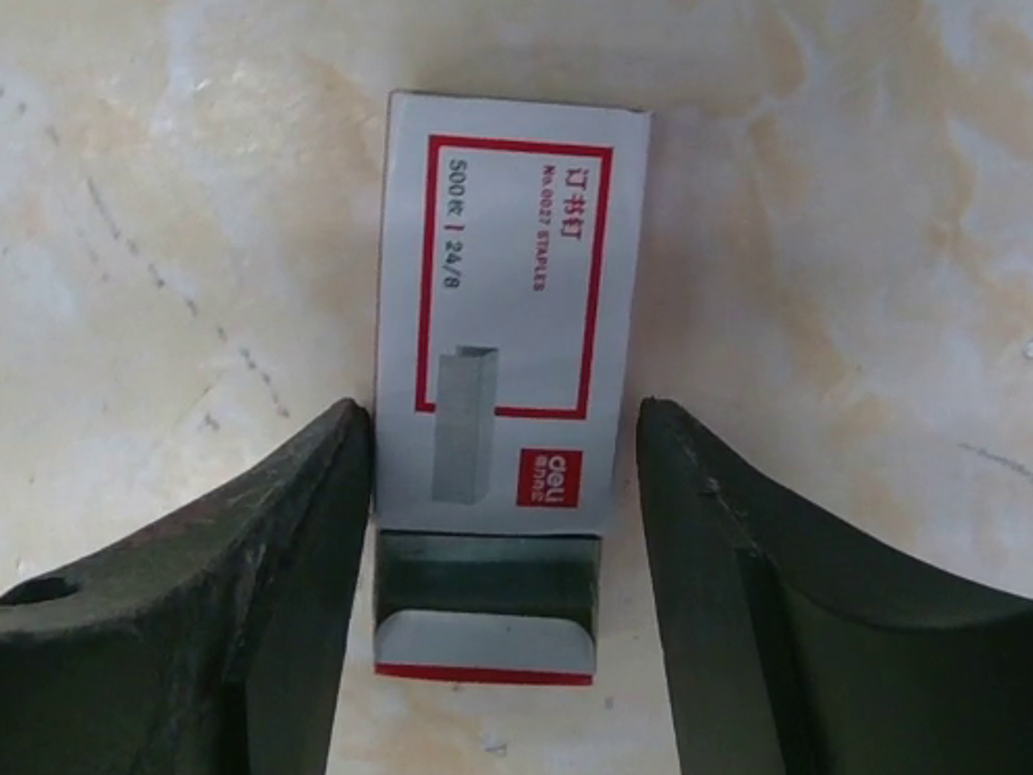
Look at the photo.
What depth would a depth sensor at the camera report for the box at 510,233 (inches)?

Measured from the camera, the box at 510,233 is 5 in away.

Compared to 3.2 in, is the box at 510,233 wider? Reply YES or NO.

NO

